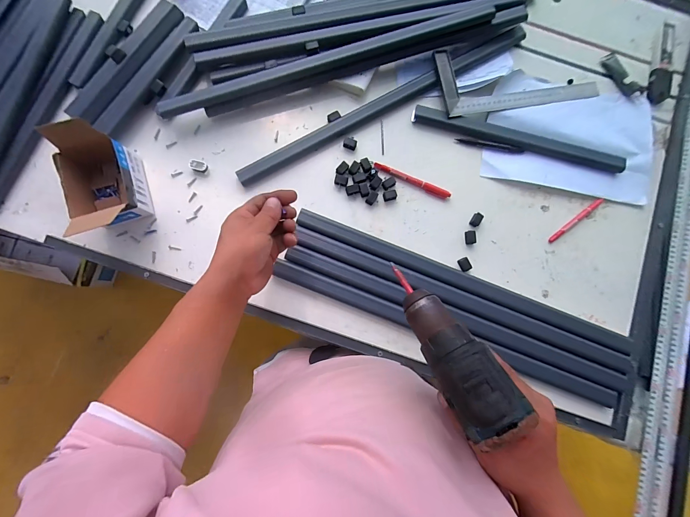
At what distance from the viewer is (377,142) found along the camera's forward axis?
0.529m

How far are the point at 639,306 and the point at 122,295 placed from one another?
1.774 meters

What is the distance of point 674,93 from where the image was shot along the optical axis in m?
0.539

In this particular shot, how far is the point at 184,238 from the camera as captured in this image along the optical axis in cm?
50.0

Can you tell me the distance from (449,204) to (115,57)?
2.012ft

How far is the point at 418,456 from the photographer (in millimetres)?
265

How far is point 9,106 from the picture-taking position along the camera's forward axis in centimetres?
49.8

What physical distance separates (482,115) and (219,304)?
1.713 ft

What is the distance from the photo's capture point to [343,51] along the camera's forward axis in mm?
505

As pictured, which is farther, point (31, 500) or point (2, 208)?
point (2, 208)

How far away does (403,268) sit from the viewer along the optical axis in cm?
50.2

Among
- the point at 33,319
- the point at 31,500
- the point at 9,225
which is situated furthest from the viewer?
the point at 33,319

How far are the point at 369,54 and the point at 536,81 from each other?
0.309 meters

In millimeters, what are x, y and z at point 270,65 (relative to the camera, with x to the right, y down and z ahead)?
(-123, -317, 502)

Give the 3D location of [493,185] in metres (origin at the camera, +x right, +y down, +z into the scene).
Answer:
(0.258, -0.126, 0.531)

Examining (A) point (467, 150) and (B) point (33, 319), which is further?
(B) point (33, 319)

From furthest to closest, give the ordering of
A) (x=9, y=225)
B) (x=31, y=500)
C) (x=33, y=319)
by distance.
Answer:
(x=33, y=319) → (x=9, y=225) → (x=31, y=500)

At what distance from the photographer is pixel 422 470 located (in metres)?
0.255

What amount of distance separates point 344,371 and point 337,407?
0.069 metres

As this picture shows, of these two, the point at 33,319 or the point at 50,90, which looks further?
the point at 33,319

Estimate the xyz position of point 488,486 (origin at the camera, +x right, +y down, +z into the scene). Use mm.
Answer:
(125, 200, 267)

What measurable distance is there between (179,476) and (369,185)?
445 mm

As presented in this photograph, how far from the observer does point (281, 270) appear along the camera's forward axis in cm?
49.4
